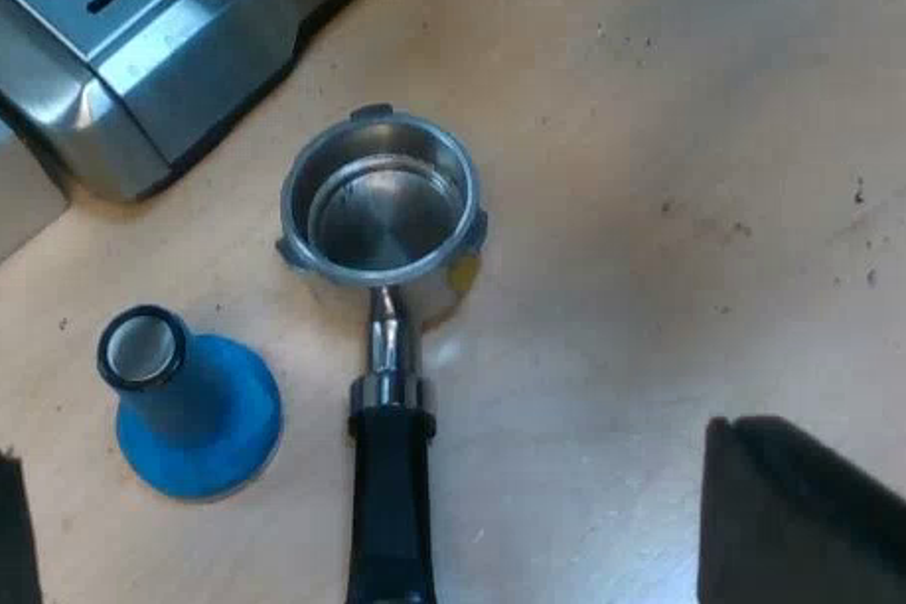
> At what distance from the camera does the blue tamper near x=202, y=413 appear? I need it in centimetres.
33.2 cm
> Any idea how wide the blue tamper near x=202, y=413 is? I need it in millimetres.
48 mm
